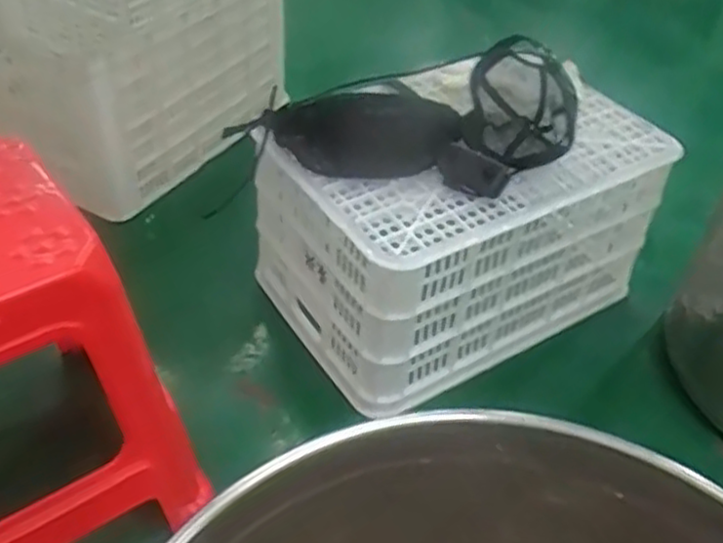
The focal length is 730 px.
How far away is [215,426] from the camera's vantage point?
1.157 meters

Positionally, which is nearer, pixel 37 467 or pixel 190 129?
pixel 37 467

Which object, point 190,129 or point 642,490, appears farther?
point 190,129

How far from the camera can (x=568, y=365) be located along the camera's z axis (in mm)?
1293

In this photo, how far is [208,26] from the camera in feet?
5.023

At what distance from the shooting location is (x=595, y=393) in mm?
1259

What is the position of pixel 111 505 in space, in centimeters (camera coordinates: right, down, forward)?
(-30.0, 28.0, 87.4)

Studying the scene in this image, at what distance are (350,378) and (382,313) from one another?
19.9 cm

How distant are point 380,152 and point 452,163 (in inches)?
6.41

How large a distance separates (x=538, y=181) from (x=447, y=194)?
15.9 centimetres

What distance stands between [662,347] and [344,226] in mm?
673

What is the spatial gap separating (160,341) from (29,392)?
30.3 centimetres

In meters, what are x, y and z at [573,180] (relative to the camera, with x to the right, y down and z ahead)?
(0.329, -0.142, 1.132)

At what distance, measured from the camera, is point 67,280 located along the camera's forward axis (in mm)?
689

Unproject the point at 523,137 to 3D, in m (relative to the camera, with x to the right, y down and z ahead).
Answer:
(0.269, -0.223, 1.208)

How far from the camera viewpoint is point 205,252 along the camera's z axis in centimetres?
152.5

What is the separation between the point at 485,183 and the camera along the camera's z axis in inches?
41.50

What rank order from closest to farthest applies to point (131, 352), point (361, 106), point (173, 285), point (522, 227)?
point (131, 352) < point (522, 227) < point (361, 106) < point (173, 285)

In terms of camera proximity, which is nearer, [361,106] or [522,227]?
[522,227]

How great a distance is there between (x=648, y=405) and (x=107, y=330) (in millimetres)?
912

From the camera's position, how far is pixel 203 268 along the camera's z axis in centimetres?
151.0

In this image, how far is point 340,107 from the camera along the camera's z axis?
1.182m

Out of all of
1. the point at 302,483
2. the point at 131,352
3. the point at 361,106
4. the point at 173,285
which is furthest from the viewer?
the point at 173,285
